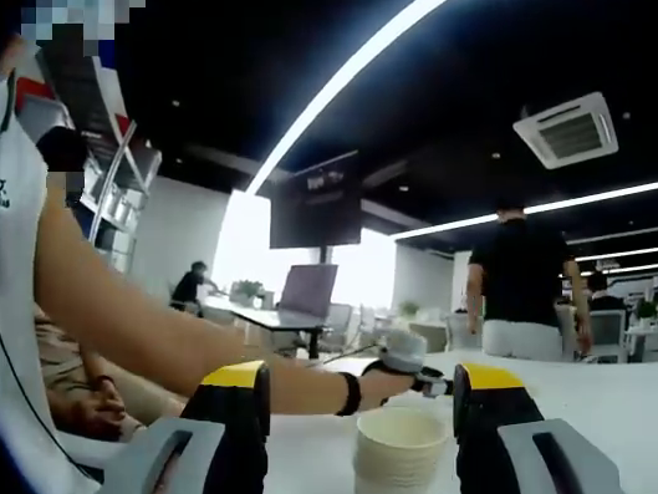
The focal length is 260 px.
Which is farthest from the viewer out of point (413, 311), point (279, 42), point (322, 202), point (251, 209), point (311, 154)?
point (251, 209)

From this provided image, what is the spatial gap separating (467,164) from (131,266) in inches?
187.40

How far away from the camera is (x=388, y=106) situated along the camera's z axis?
2441 millimetres

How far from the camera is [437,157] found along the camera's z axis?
308.1 centimetres

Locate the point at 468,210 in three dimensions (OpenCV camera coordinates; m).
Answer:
(2.471, -0.656, 4.207)

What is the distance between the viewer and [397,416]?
0.181 m

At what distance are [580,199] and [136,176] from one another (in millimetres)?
5566

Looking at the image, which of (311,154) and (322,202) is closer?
(322,202)

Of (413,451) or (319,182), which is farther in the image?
(319,182)

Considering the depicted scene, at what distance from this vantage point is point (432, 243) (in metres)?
6.126

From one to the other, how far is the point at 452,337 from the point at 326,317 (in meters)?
1.643

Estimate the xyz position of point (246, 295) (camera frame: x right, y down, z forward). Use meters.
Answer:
(-0.975, 0.565, 2.972)

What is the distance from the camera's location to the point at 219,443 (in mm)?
59

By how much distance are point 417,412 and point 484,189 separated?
410.4 cm

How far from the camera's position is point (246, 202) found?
523.3 cm

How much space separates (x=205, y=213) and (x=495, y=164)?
16.530ft

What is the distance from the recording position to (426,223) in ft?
16.979

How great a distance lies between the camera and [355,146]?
3.262 metres

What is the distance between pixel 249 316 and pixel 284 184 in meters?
0.704

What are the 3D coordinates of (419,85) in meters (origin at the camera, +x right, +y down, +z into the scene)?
(0.823, -1.552, 2.059)

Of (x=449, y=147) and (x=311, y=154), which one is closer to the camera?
(x=449, y=147)

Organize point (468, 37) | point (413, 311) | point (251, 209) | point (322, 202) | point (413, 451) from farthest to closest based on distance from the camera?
point (251, 209), point (413, 311), point (468, 37), point (322, 202), point (413, 451)

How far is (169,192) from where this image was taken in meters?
4.392
